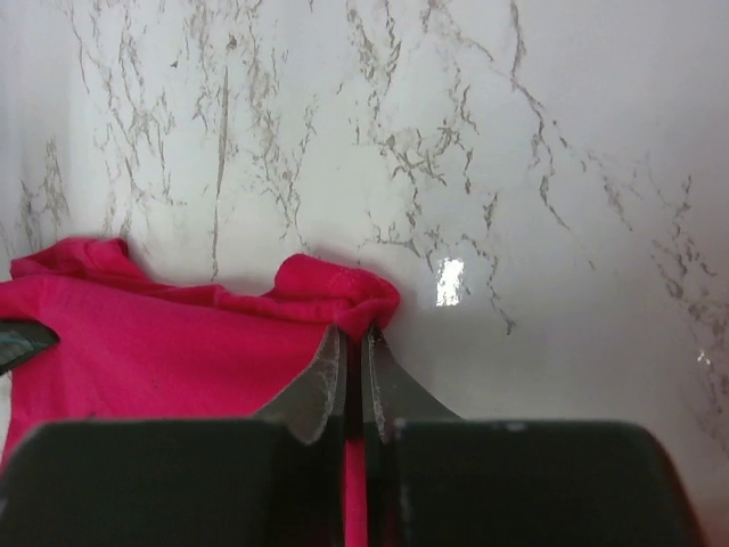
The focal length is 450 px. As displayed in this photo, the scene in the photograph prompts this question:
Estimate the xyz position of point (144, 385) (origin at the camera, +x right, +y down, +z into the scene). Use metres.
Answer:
(-0.102, 0.052, 0.207)

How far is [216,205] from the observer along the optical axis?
0.191 m

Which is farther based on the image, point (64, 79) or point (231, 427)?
point (64, 79)

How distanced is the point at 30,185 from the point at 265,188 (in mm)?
210

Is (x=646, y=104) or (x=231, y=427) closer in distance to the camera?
(x=231, y=427)

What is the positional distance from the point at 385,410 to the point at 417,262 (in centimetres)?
7.1

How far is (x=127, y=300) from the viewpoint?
210mm

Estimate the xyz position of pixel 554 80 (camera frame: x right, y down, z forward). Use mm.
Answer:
(51, -51, 117)

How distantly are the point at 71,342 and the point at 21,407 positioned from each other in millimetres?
79

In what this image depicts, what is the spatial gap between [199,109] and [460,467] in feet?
0.647

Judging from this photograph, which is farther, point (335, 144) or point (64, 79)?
point (64, 79)

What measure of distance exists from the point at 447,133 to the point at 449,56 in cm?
2.3

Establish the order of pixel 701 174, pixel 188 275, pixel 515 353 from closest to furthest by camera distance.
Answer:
pixel 701 174 → pixel 515 353 → pixel 188 275

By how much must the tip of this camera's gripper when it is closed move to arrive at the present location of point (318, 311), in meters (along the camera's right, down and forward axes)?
(-0.014, -0.007, 0.012)

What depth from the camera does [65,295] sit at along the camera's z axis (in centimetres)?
22.8

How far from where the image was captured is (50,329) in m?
0.247

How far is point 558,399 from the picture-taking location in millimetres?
123

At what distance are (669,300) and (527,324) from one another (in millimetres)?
34

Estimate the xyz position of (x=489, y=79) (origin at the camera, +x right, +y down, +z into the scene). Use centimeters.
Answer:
(3.6, -5.6, 12.6)

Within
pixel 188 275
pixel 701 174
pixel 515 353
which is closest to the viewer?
pixel 701 174

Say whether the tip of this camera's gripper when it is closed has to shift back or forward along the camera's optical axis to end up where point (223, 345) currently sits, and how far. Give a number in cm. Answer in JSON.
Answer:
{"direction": "forward", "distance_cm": 3.1}

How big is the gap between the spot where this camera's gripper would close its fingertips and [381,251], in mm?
30

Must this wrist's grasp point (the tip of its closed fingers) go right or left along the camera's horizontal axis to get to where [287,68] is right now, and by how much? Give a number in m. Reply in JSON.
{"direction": "left", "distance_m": 0.026}

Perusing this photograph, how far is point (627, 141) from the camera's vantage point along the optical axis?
0.359ft

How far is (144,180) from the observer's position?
218 mm

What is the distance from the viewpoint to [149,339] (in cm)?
20.0

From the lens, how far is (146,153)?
21.5 cm
